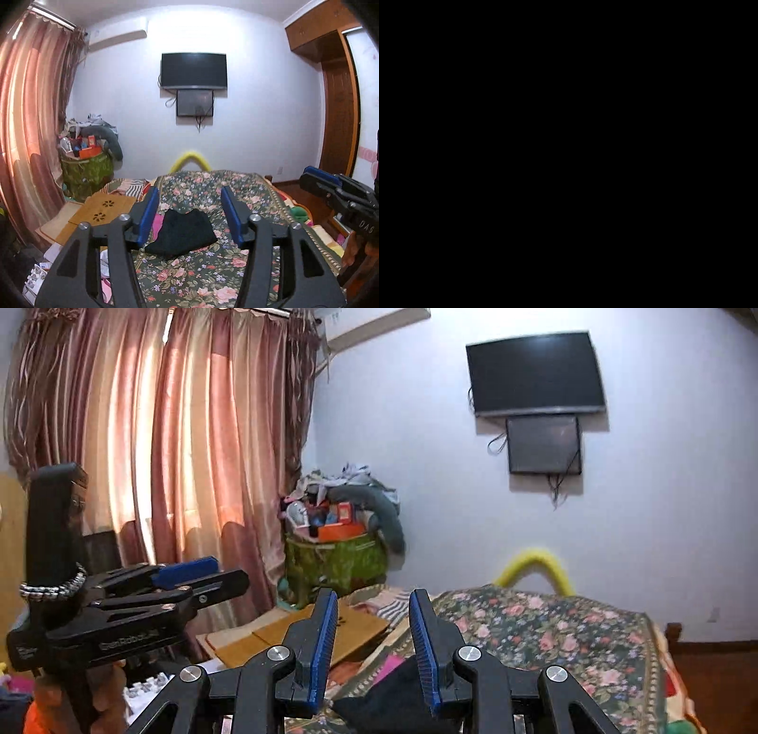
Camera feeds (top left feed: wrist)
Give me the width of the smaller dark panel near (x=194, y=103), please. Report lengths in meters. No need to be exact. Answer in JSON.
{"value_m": 0.39}
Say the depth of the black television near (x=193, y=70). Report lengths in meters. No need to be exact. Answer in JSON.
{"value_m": 1.39}
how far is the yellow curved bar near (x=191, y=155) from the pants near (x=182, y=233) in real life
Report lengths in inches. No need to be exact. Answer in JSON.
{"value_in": 48}
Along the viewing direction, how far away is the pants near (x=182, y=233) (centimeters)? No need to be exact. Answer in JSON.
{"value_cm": 50}
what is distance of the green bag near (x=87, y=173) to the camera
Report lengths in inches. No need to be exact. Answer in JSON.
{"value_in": 49}
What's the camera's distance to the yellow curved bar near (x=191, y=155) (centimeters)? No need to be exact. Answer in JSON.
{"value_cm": 168}
